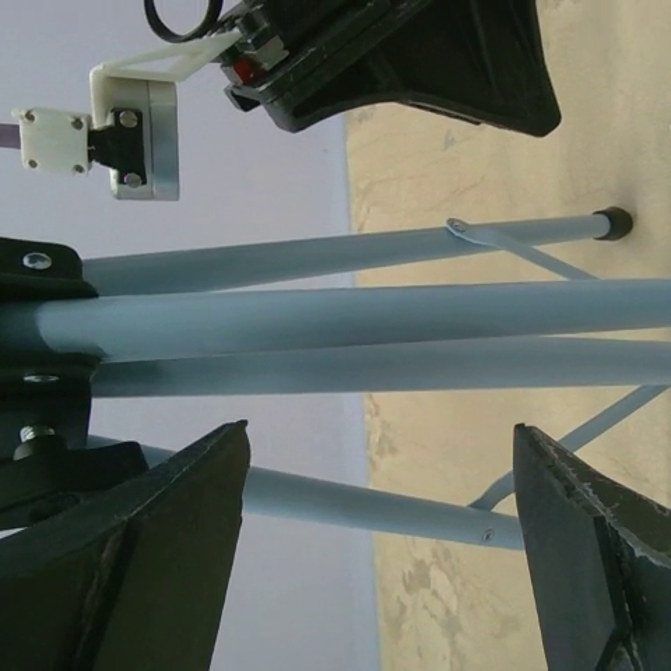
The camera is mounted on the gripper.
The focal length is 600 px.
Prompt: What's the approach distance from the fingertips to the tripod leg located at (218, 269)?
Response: Approx. 5.2 cm.

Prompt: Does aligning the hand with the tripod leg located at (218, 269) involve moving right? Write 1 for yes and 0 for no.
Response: 0

